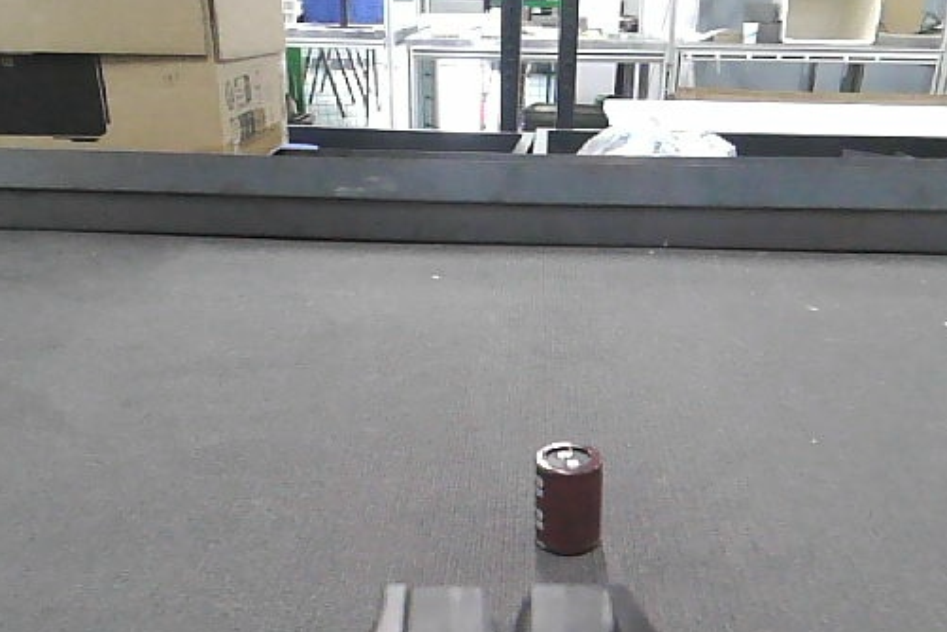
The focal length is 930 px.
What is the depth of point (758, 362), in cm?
62.5
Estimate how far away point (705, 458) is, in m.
0.498
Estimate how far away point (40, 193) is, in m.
0.902
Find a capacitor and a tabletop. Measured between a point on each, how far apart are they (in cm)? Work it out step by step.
Capacitor: at (568, 500), depth ≈ 39.4 cm
Tabletop: at (188, 472), depth ≈ 48.3 cm
Offset across the image ≈ 18.9 cm
Depth offset = 48.3 − 39.4 = 8.9 cm
Total distance = √(offset across the image² + depth offset²) = √(18.9² + 8.9²) = 20.9 cm
